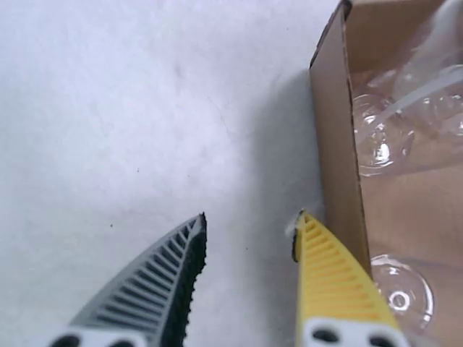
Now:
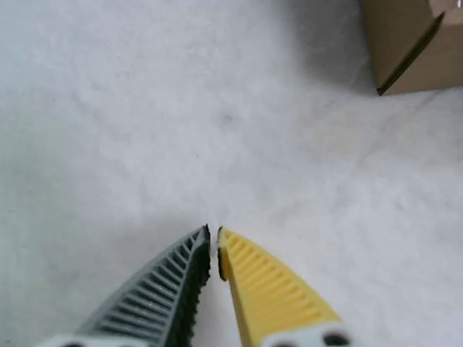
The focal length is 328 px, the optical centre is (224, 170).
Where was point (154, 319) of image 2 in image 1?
on the gripper
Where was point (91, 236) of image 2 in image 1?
out of view
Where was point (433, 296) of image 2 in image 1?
out of view
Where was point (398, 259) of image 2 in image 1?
out of view
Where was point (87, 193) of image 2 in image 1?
out of view
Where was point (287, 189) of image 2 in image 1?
out of view
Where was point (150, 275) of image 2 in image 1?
on the gripper
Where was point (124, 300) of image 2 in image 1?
on the gripper
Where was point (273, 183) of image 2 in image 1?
out of view
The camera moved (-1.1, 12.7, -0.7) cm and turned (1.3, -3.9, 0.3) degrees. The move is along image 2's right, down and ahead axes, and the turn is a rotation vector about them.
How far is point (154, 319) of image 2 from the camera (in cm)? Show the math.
Match in image 1: it moves with the camera, so can't triangulate
Estimated depth ≈ 8.4 cm
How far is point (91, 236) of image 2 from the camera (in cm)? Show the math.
Match in image 1: out of view, so can't triangulate
Estimated depth ≈ 19.3 cm
